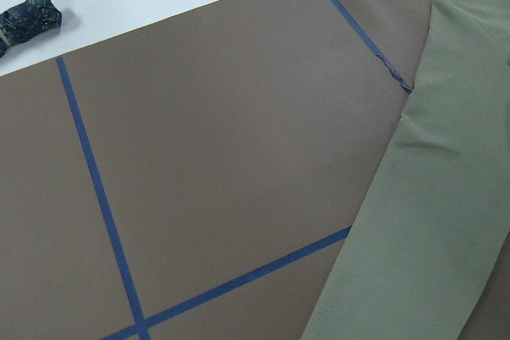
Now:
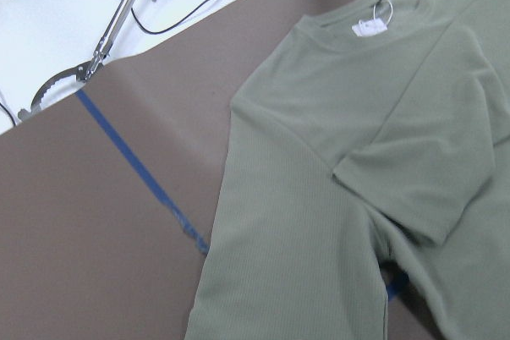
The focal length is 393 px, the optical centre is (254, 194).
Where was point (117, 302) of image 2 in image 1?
[345, 107]
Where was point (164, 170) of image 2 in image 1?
[379, 34]
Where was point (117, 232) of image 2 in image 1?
[344, 66]
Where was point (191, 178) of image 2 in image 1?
[399, 43]
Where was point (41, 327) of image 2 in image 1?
[292, 110]
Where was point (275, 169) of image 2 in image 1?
[465, 49]
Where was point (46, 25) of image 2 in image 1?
out of view
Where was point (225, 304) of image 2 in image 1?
[422, 123]
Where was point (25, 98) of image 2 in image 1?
out of view
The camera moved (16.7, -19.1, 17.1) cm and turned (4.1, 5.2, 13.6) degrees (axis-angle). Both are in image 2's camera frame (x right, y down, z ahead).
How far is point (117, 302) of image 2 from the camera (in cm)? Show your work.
In image 1: (345, 107)
Lens distortion: small
Without the rotation = (345, 107) rotated by (-4.1, -5.2, -13.6) degrees = (288, 123)
Disparity in y = 123 - 302 = -179 px
Pixels from centre = 123 - 194 = -71 px
Depth = (focal length * move down - pixels from centre * move ahead) / disparity = (393 * (-19.1) - (-71) * 17.1) / (-179) = (-7506.3 - (-1214.1)) / (-179) = -6292.2 / (-179) = 35.2 cm
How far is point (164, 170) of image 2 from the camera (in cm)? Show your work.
In image 1: (379, 34)
Lens distortion: small
Without the rotation = (379, 34) rotated by (-4.1, -5.2, -13.6) degrees = (303, 49)
Disparity in x = 303 - 164 = 139 px
Pixels from centre = 303 - 254 = 49 px
Depth = (focal length * move right - pixels from centre * move ahead) / disparity = (393 * 16.7 - 49 * 17.1) / 139 = (6563.1 - 837.9) / 139 = 5725.2 / 139 = 41.2 cm
